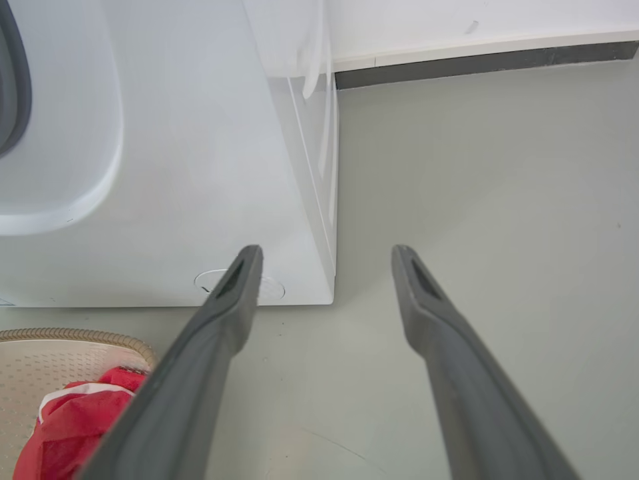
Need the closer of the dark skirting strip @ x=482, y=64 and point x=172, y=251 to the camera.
point x=172, y=251

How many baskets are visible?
There is one basket.

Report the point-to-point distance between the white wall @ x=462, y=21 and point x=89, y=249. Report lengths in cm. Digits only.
80.5

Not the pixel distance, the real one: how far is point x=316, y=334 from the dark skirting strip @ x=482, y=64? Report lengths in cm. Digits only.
71.8

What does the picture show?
A grey two-fingered gripper is held above a grey floor, in front of a white appliance and a basket with red fabric in it.

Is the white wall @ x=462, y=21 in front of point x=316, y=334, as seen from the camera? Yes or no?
No.

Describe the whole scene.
A white appliance that looks like a front-loading washing machine stands on a smooth grey floor near a white wall with a dark strip along its base. In the lower left, a light-coloured basket holds red and white fabric. Two grey gripper fingers reach in from the bottom of the view.

